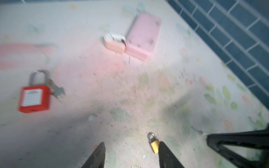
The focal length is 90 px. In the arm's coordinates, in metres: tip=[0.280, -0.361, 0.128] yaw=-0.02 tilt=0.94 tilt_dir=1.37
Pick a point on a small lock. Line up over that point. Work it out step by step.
Small lock: at (154, 143)
Going straight down, the gripper lands at: (116, 143)
Offset right in the image ≈ 0.082 m
Offset up in the image ≈ -0.001 m
Image right, in the arm's axes = (cos(yaw), sin(yaw)) = (cos(-0.02), sin(-0.02)) = (1.000, -0.020)
Image up, in the arm's axes = (-sin(yaw), cos(yaw)) = (0.020, 1.000)
Move = offset right * image right + offset up * image up = 0.082 * (1.000, -0.020) + (-0.001) * (0.020, 1.000) = (0.082, -0.003) m
Goal = tip + move = (0.280, -0.361) + (0.082, -0.003) = (0.362, -0.364) m
Length of the move = sqrt(0.082^2 + (-0.003)^2) = 0.082 m
Lined up already (within 0.02 m)? 0.082 >= 0.02, so no
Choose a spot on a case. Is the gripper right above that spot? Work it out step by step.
Case: at (143, 36)
Going straight down, the gripper lands at: (116, 143)
Offset right in the image ≈ 0.063 m
Offset up in the image ≈ 0.283 m
Image right, in the arm's axes = (cos(yaw), sin(yaw)) = (cos(-0.02), sin(-0.02)) = (1.000, -0.020)
Image up, in the arm's axes = (-sin(yaw), cos(yaw)) = (0.020, 1.000)
Move = offset right * image right + offset up * image up = 0.063 * (1.000, -0.020) + 0.283 * (0.020, 1.000) = (0.069, 0.282) m
Goal = tip + move = (0.280, -0.361) + (0.069, 0.282) = (0.349, -0.079) m
Length of the move = sqrt(0.069^2 + 0.282^2) = 0.290 m
Lined up (within 0.02 m)? 0.290 >= 0.02, so no
